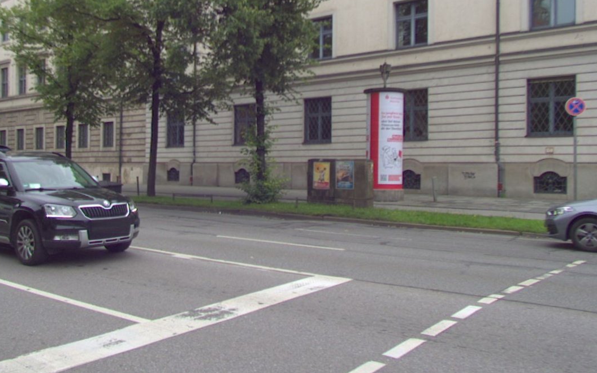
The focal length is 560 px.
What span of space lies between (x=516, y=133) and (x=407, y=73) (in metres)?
5.21

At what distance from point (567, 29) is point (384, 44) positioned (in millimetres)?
7330

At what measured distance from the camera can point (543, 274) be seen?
8.46 meters

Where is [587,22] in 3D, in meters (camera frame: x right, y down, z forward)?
(10.50, -5.91, 22.45)

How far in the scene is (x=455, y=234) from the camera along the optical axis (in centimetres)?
1451

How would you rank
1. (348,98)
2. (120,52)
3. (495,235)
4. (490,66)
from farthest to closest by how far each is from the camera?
(348,98), (490,66), (120,52), (495,235)

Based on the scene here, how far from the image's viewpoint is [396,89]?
851 inches

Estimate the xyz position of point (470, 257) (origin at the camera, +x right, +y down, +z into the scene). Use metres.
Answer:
(2.84, 1.16, 10.14)

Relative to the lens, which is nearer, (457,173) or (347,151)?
(457,173)

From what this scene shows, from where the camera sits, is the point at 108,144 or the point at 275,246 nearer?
the point at 275,246

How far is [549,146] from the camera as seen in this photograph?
2330 cm

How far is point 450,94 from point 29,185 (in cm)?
1961

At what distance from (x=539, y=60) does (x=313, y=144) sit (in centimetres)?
1068

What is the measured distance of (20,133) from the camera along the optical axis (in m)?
44.9

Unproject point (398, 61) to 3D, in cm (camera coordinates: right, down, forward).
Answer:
(448, -556, 2644)

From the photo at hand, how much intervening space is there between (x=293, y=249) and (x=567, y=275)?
4.20 metres

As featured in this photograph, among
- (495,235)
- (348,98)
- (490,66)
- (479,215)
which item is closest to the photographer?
(495,235)

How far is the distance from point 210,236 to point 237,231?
4.24ft

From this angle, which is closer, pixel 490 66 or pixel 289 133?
pixel 490 66

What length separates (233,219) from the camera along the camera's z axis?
697 inches

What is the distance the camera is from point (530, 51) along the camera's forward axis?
929 inches

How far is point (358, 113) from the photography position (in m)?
27.6

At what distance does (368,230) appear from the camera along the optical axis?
15358 millimetres
